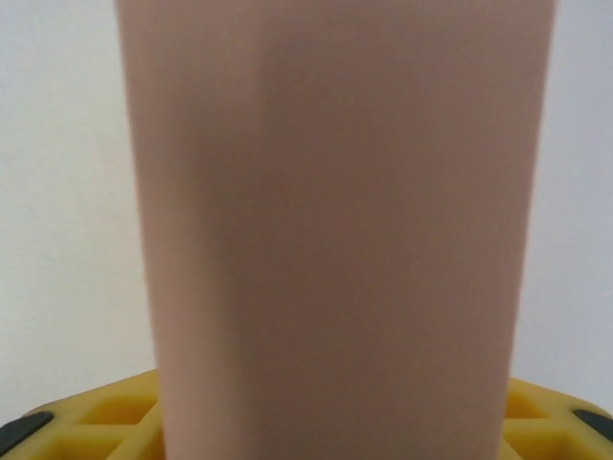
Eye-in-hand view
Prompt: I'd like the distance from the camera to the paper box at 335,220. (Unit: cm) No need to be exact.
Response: Its depth is about 5 centimeters.

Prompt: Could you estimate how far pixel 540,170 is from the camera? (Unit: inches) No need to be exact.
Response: Roughly 7 inches from the viewpoint.

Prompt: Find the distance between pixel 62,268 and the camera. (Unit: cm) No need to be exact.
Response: 12 centimeters.

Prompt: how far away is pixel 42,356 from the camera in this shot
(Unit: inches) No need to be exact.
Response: Estimated at 5 inches.

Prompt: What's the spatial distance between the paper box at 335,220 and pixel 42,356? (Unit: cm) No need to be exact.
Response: I get 12 centimeters.

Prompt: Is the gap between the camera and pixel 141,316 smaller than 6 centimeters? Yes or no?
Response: no

